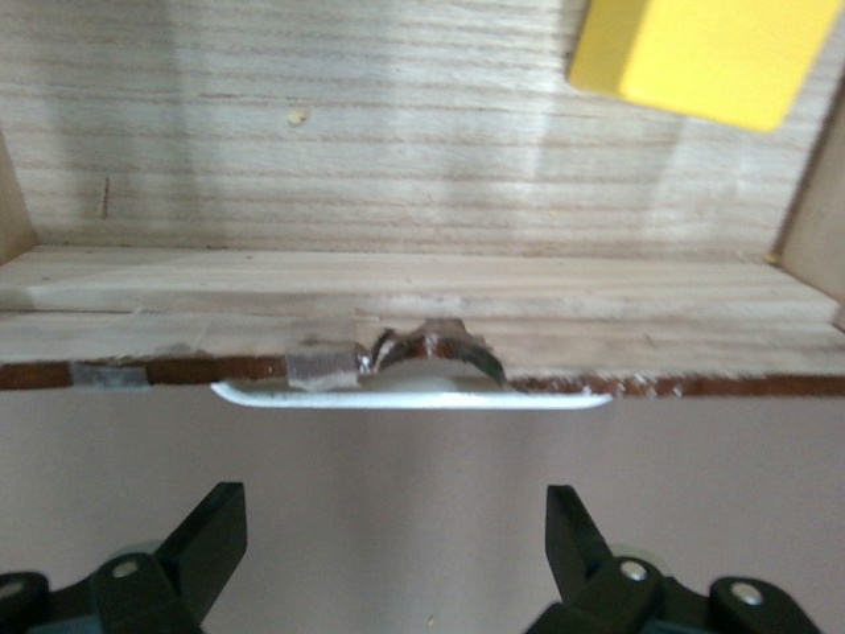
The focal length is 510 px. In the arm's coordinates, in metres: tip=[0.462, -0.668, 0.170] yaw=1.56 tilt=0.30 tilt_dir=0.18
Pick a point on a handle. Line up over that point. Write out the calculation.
Handle: at (411, 395)
Where the gripper would land: (393, 397)
Error right in the picture ≈ 0.008 m
Error up in the picture ≈ 0.027 m
Picture right, in the arm's axes = (cos(yaw), sin(yaw)) = (cos(1.56), sin(1.56)) = (0.011, 1.000)
Picture up, in the arm's axes = (-sin(yaw), cos(yaw)) = (-1.000, 0.011)
Move = error right · picture right + error up · picture up = 0.008 · (0.011, 1.000) + 0.027 · (-1.000, 0.011) = (-0.027, 0.008) m
Goal = tip + move = (0.462, -0.668) + (-0.027, 0.008) = (0.435, -0.660) m
Distance to move = √((-0.027)² + 0.008²) = 0.028 m
Lined up already (within 0.02 m)? 0.028 ≥ 0.02, so no
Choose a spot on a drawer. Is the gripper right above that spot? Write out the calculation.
Drawer: at (396, 284)
Where the gripper would land: (393, 397)
Error right in the picture ≈ 0.004 m
Error up in the picture ≈ 0.063 m
Picture right, in the arm's axes = (cos(yaw), sin(yaw)) = (cos(1.56), sin(1.56)) = (0.011, 1.000)
Picture up, in the arm's axes = (-sin(yaw), cos(yaw)) = (-1.000, 0.011)
Move = error right · picture right + error up · picture up = 0.004 · (0.011, 1.000) + 0.063 · (-1.000, 0.011) = (-0.063, 0.005) m
Goal = tip + move = (0.462, -0.668) + (-0.063, 0.005) = (0.399, -0.663) m
Distance to move = √((-0.063)² + 0.005²) = 0.063 m
Lined up (within 0.02 m)? 0.063 ≥ 0.02, so no
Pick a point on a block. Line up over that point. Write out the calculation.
Block: at (699, 60)
Where the gripper would land: (393, 397)
Error right in the picture ≈ 0.089 m
Error up in the picture ≈ 0.132 m
Picture right, in the arm's axes = (cos(yaw), sin(yaw)) = (cos(1.56), sin(1.56)) = (0.011, 1.000)
Picture up, in the arm's axes = (-sin(yaw), cos(yaw)) = (-1.000, 0.011)
Move = error right · picture right + error up · picture up = 0.089 · (0.011, 1.000) + 0.132 · (-1.000, 0.011) = (-0.131, 0.090) m
Goal = tip + move = (0.462, -0.668) + (-0.131, 0.090) = (0.331, -0.578) m
Distance to move = √((-0.131)² + 0.090²) = 0.159 m
Lined up already (within 0.02 m)? 0.159 ≥ 0.02, so no
